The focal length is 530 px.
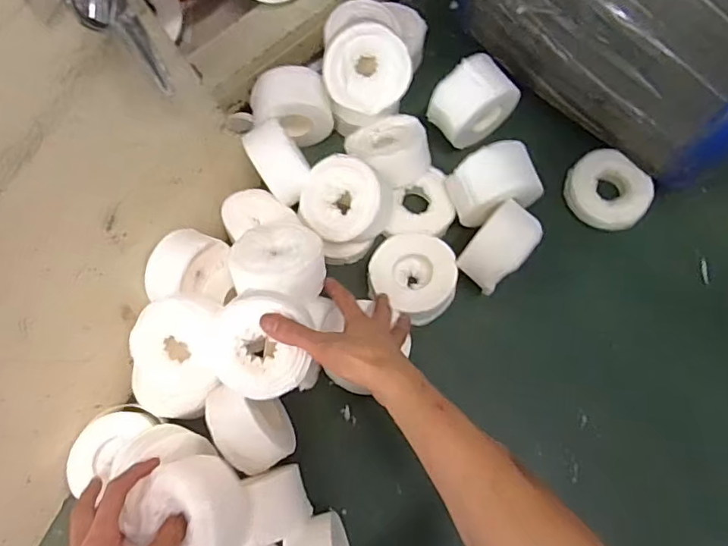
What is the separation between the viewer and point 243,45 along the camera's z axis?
64.3 centimetres

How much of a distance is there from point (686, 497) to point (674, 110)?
416 mm

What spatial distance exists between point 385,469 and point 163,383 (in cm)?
25.6

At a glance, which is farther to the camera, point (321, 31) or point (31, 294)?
point (321, 31)

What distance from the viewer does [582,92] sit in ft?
2.137

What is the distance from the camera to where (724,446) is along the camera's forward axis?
0.582m

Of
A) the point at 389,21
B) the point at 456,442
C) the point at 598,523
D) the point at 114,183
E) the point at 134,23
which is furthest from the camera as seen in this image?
the point at 389,21

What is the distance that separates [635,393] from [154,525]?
1.726 ft

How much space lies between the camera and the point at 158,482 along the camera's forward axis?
1.498ft

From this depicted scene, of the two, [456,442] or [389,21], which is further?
[389,21]

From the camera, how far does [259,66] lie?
0.647 metres

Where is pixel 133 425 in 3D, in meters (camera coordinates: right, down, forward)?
(-0.250, 0.166, 0.570)

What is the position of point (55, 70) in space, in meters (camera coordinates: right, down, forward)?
(-0.246, -0.161, 0.420)

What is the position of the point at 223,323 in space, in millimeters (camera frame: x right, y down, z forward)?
(-127, 45, 474)

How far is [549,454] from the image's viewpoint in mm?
584

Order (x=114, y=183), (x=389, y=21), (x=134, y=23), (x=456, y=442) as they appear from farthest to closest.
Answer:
(x=389, y=21) > (x=114, y=183) > (x=134, y=23) > (x=456, y=442)

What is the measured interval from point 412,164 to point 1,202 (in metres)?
0.416

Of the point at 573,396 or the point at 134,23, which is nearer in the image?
the point at 134,23

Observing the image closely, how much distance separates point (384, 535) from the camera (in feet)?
1.859

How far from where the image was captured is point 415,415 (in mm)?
384

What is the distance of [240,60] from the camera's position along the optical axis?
63.7 cm

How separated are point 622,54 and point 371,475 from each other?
531 mm

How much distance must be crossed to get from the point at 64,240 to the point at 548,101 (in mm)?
588
